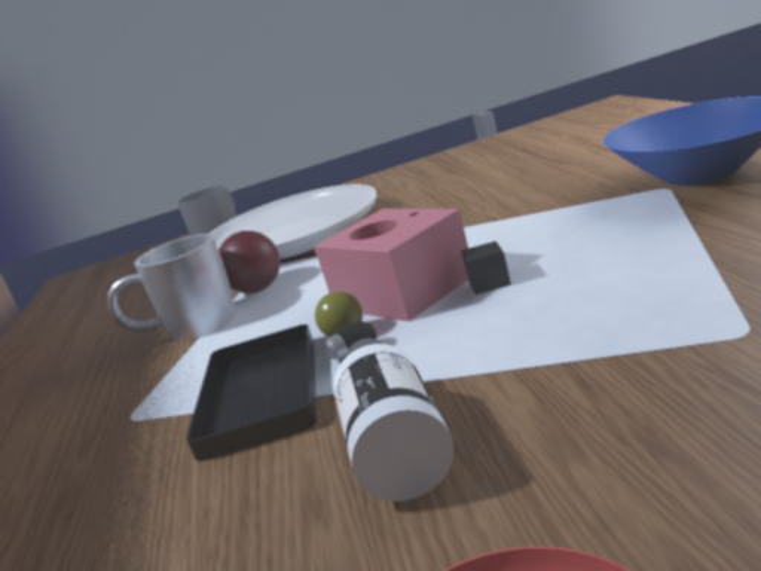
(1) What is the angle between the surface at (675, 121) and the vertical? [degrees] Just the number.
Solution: 42
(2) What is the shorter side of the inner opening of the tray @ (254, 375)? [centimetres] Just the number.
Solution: 8.1
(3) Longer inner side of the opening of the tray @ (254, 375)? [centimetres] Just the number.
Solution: 13.9
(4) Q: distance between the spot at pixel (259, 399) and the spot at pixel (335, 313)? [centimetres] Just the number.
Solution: 9.1
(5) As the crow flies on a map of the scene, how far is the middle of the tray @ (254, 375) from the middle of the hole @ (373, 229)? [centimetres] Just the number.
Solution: 16.6
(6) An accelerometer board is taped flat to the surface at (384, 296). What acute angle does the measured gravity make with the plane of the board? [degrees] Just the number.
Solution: 0
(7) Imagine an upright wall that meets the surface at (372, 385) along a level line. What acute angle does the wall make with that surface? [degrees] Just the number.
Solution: 82
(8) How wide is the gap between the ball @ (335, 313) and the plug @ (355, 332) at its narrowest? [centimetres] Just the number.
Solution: 0.7
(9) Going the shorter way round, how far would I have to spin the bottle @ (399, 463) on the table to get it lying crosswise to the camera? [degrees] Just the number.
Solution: 80
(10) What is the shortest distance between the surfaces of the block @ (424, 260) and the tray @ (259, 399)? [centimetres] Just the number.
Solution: 5.0
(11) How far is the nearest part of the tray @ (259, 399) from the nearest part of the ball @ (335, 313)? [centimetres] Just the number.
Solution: 0.7
